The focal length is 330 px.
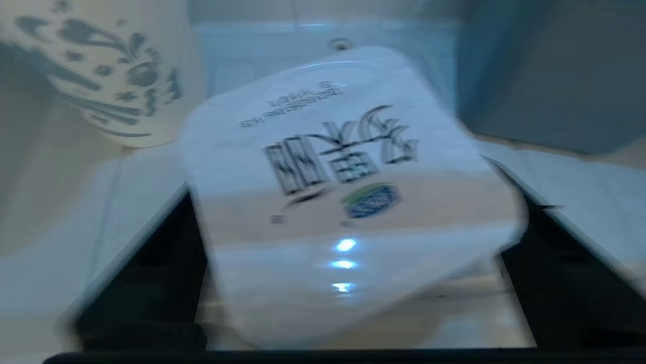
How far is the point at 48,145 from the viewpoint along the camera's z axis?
14.3 centimetres

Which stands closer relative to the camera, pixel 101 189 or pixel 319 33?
pixel 101 189

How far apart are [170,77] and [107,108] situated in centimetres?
2.7

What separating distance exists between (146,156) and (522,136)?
0.172 m

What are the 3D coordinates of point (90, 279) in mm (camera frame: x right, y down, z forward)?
(-86, 35, 123)

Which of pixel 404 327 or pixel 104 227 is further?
pixel 104 227

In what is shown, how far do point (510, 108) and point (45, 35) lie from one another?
17.1 centimetres

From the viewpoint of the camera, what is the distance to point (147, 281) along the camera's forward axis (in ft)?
0.228

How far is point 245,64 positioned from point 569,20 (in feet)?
0.470

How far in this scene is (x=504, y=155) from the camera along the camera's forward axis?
154 mm

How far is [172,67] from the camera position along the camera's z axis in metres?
0.129

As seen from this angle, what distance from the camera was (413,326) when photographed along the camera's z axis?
105mm

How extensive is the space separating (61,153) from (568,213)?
219 millimetres

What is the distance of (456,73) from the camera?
17.4 centimetres

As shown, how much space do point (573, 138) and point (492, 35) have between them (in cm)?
6.0

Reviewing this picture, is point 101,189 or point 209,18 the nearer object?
point 101,189

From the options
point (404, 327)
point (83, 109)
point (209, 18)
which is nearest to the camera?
point (404, 327)

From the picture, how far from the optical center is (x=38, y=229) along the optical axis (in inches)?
5.13

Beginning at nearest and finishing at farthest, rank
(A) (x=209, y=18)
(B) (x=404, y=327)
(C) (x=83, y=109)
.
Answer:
(B) (x=404, y=327) < (C) (x=83, y=109) < (A) (x=209, y=18)

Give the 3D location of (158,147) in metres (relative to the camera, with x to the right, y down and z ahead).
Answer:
(-0.075, -0.017, 0.151)

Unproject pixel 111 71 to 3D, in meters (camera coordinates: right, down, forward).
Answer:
(-0.074, -0.040, 0.115)

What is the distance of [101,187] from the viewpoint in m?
0.141

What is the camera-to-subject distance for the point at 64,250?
12.8 centimetres
